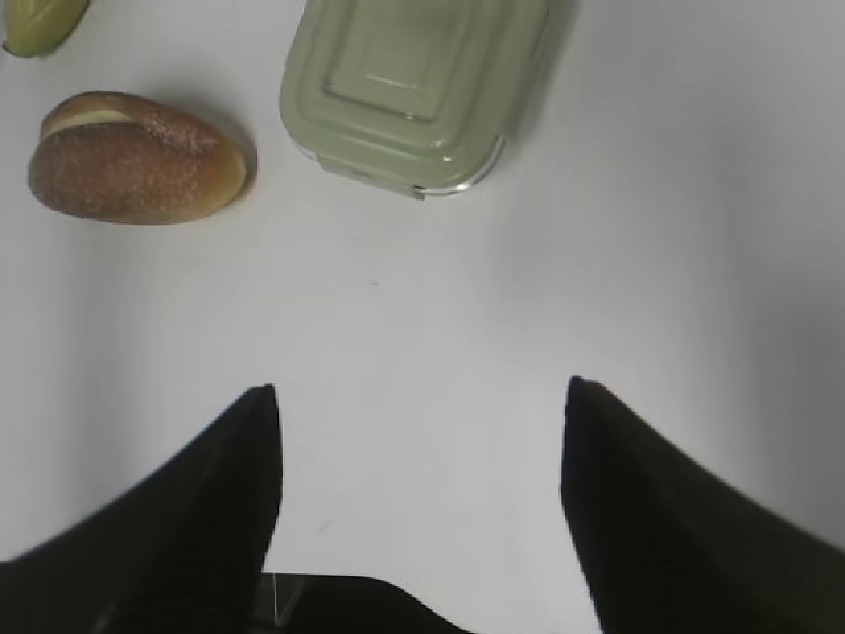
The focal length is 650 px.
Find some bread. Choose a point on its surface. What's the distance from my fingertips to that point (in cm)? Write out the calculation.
Where the fingertips would meet: pixel (419, 428), depth ≈ 12.1 cm
Bread: pixel (134, 159), depth ≈ 29.9 cm
Ahead = object depth − fingertip depth = 29.9 − 12.1 = 17.8 cm
Right of the fingertips ≈ -13.2 cm
Down from the fingertips ≈ -8.7 cm
Total distance = √(ahead² + right² + down²) = √(17.8² + (-13.2)² + (-8.7)²) = 23.8 cm
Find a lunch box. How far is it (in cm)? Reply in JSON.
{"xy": [411, 86], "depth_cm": 25.8}
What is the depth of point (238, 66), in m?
0.352
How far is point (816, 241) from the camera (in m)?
0.265
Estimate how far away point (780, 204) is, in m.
0.269
